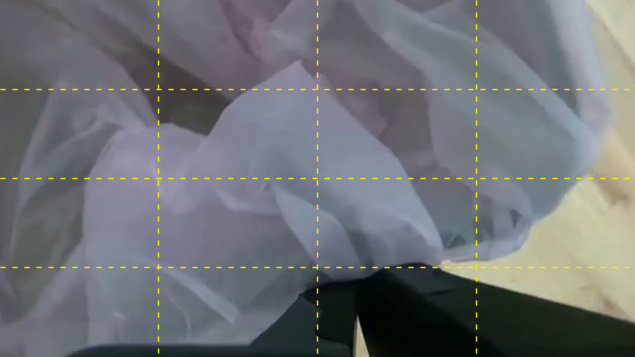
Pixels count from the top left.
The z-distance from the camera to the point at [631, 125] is 32 cm.
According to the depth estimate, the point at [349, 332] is 6 cm from the camera.
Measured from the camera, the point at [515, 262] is 32 cm away.
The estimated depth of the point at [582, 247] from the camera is 32 cm.
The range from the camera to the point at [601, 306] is 33 cm.
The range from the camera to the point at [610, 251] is 33 cm.
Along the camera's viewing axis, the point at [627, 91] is 32 cm out.
